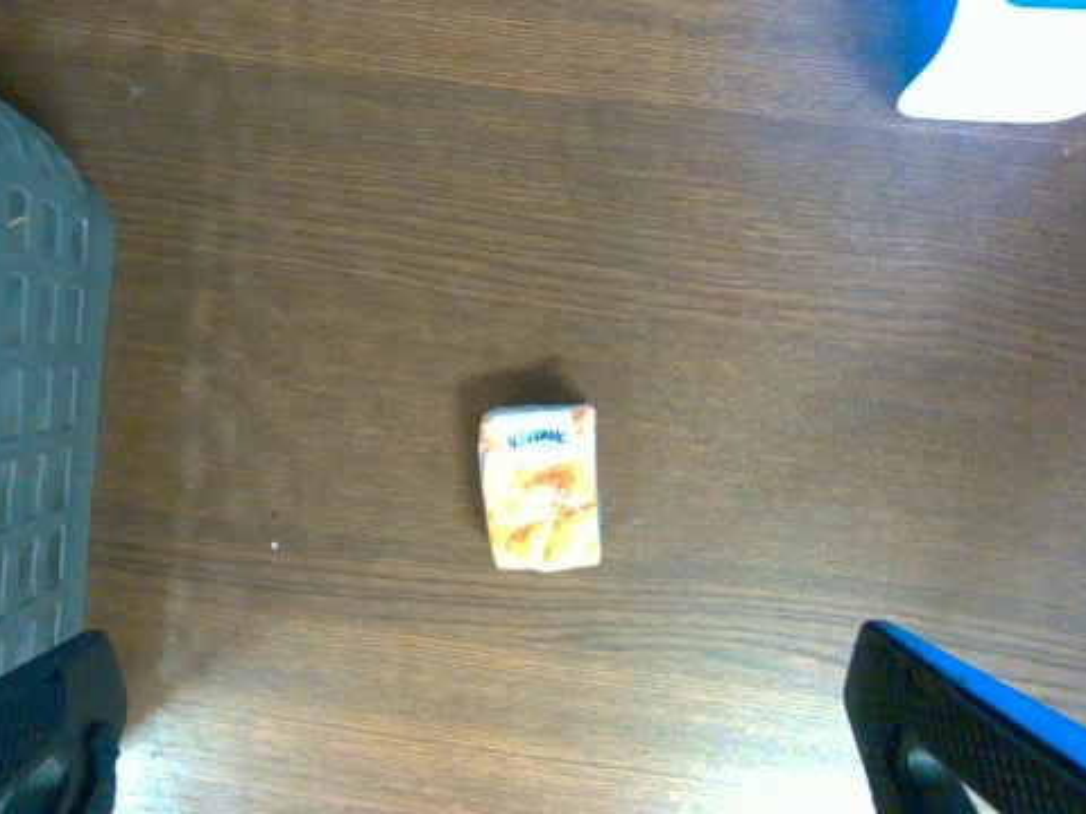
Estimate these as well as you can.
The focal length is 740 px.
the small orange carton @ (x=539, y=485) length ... 3.1 in
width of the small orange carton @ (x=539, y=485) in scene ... 2.1 in
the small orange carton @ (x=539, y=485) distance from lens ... 13.7 in
